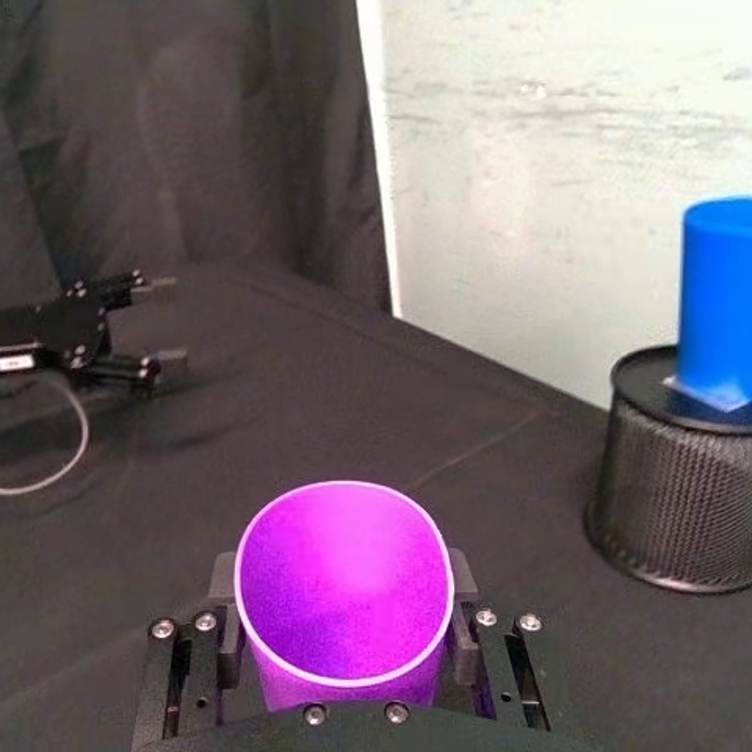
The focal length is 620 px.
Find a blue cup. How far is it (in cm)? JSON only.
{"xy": [740, 242], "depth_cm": 24.8}
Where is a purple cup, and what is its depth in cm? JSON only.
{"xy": [343, 575], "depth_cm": 16.8}
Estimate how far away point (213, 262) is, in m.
0.891
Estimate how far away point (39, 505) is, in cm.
43.2
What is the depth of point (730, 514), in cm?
28.0
